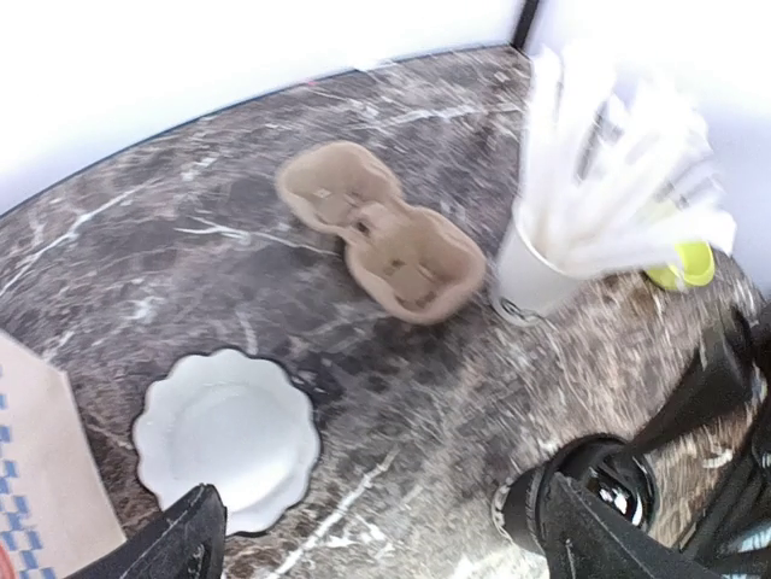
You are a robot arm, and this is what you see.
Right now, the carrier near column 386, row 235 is 0.287 m from the gripper tips.
